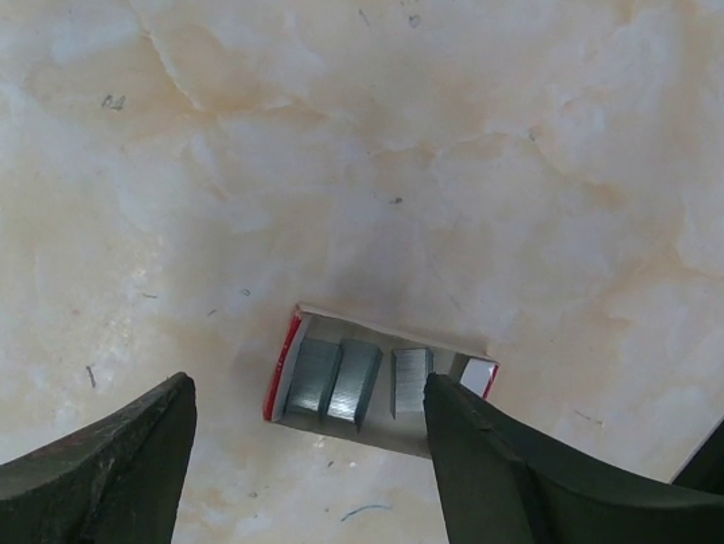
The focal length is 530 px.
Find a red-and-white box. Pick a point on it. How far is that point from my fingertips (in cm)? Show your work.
Where the fingertips would meet: pixel (313, 381), depth ≈ 14.9 cm
Red-and-white box: pixel (459, 360), depth ≈ 18.0 cm
Forward = object depth − fingertip depth = 18.0 − 14.9 = 3.1 cm
Right of the fingertips ≈ 4.9 cm
Down from the fingertips ≈ -0.3 cm
Total distance = √(forward² + right² + down²) = √(3.1² + 4.9² + (-0.3)²) = 5.8 cm
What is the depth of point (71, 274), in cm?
15.8
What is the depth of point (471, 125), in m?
0.16
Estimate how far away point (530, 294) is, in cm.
17.4
